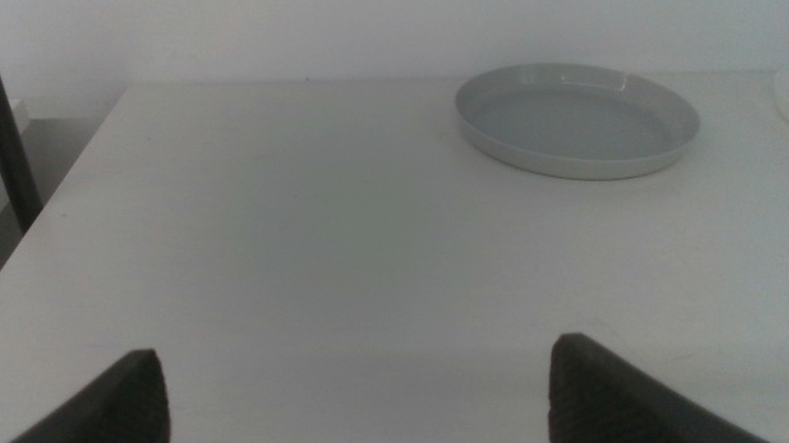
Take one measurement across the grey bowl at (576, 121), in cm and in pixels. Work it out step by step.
True size: about 18.3 cm
Edge pixels: (458, 108), (694, 135)
Size in pixels = sqrt((694 - 458)^2 + (135 - 108)^2) = 238 px
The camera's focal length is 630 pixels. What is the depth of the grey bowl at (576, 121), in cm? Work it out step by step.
Depth = focal length * true size / size in pixels = 630 * 18.3 / 238 = 48.4 cm
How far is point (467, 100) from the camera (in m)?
0.56
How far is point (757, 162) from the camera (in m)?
0.47
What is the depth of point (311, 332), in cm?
33.3
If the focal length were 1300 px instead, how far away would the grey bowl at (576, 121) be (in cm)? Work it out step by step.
Depth = focal length * true size / size in pixels = 1300 * 18.3 / 238 = 100.0 cm
